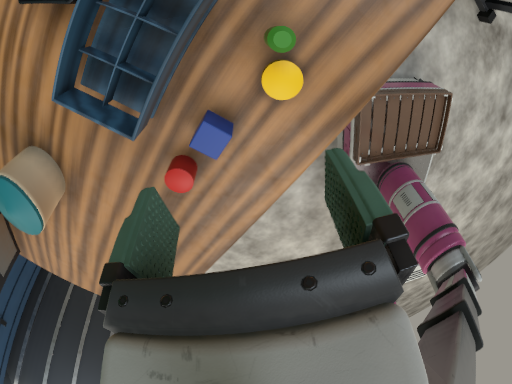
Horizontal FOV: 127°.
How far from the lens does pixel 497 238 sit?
2.36 meters

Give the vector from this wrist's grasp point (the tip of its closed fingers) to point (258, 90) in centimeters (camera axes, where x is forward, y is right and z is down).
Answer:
(17.0, 1.1, -14.2)

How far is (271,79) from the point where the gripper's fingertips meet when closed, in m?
0.21

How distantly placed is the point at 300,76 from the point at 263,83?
50mm

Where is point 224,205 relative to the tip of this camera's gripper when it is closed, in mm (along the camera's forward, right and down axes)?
(308, -53, 25)

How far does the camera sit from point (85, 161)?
35.4cm

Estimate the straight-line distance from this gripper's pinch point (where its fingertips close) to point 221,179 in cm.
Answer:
27.4

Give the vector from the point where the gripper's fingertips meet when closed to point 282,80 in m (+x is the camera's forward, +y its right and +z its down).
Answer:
(0.146, 0.042, -0.146)

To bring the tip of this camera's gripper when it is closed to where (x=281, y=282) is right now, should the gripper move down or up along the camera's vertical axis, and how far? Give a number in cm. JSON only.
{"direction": "down", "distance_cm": 2.5}

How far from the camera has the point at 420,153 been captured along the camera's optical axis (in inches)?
36.68

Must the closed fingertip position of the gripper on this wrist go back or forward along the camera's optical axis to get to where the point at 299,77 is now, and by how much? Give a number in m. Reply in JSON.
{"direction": "forward", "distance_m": 0.146}

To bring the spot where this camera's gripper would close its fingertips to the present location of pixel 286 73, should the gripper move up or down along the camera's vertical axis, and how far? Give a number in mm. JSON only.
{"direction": "up", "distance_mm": 154}

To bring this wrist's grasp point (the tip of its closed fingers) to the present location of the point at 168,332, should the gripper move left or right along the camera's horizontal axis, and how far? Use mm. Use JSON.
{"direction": "left", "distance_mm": 18}

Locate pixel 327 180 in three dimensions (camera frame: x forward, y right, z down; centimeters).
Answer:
(12.3, 4.0, -0.6)

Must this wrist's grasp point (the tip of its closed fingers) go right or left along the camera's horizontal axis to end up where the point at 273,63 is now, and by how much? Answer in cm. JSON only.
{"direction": "right", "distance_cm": 3.0}

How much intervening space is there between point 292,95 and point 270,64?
0.05m

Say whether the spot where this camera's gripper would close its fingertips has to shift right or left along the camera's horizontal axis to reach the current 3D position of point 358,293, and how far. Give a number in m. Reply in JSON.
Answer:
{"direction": "right", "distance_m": 0.035}

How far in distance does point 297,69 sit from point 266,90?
0.166 feet

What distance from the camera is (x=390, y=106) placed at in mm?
821

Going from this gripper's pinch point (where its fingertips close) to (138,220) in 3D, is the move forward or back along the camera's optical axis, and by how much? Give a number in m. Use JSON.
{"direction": "back", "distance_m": 0.029}
